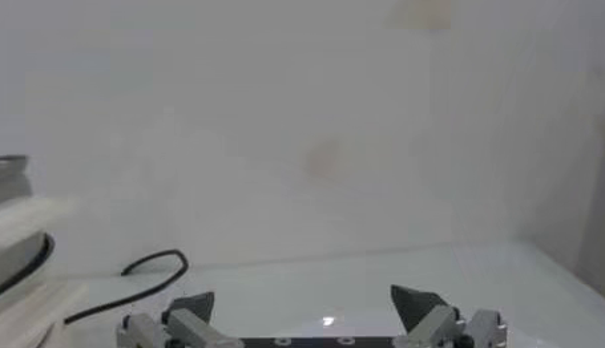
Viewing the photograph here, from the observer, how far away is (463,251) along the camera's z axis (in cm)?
59.6

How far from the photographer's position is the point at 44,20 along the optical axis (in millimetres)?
557

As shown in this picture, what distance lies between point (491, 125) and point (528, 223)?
0.151 meters

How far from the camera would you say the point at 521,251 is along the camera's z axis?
57.8cm

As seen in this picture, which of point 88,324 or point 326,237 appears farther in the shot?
point 326,237

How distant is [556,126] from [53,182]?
690 mm

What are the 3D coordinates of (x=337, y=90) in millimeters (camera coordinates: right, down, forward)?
(44, -106, 575)

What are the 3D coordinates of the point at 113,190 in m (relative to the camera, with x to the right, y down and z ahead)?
(-0.267, 0.024, 0.607)

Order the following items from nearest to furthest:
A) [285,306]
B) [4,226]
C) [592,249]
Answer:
[4,226], [285,306], [592,249]

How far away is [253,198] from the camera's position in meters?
0.608

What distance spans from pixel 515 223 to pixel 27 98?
2.267 ft

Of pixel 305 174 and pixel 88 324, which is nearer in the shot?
pixel 88 324

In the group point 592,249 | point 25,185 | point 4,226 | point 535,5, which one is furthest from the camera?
point 592,249

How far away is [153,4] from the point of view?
552 mm

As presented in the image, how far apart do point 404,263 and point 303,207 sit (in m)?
0.154

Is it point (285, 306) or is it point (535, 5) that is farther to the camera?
point (535, 5)

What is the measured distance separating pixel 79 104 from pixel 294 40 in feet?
0.987

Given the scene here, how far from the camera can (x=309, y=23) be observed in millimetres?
556

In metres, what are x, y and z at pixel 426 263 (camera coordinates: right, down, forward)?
(0.160, 0.117, 0.571)

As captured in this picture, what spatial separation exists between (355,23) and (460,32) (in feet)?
0.428

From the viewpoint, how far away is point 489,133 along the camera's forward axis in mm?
586

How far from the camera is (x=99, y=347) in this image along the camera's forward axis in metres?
0.458

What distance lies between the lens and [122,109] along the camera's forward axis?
1.911ft
